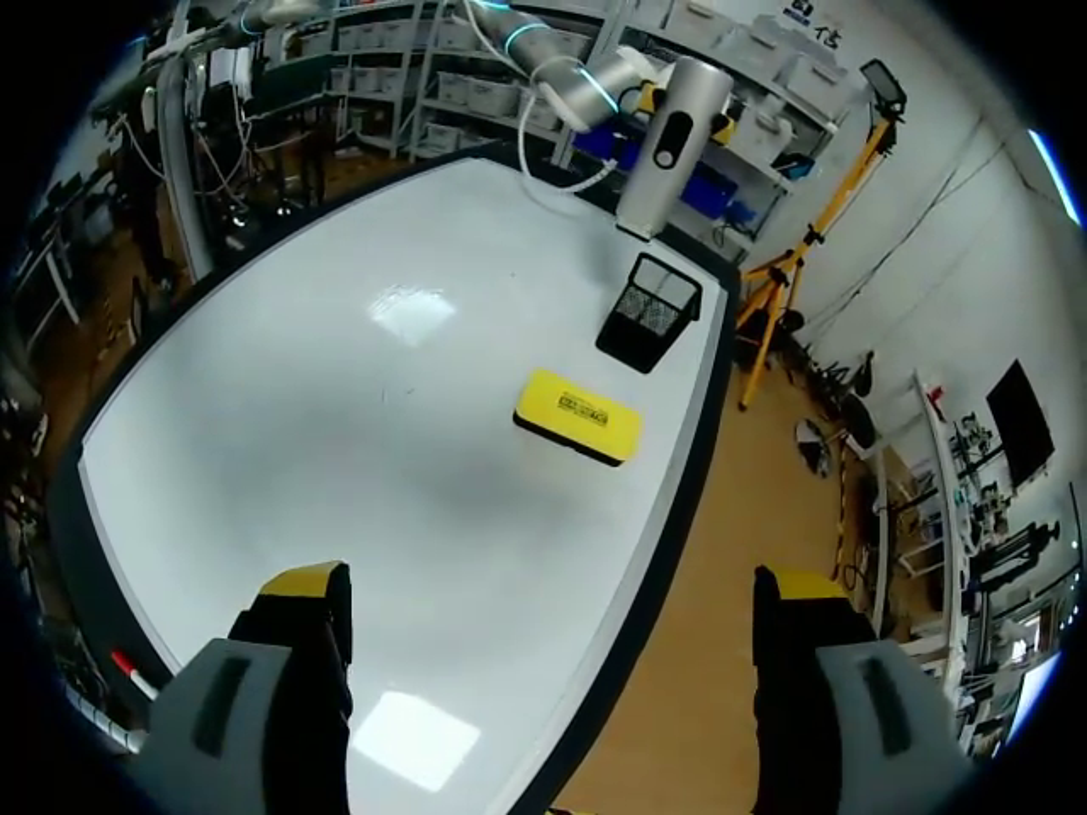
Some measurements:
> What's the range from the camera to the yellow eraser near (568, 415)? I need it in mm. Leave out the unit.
305
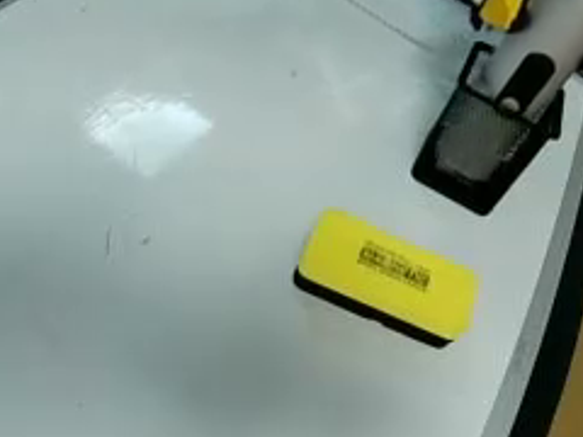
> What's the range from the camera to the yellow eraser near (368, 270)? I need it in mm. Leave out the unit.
305
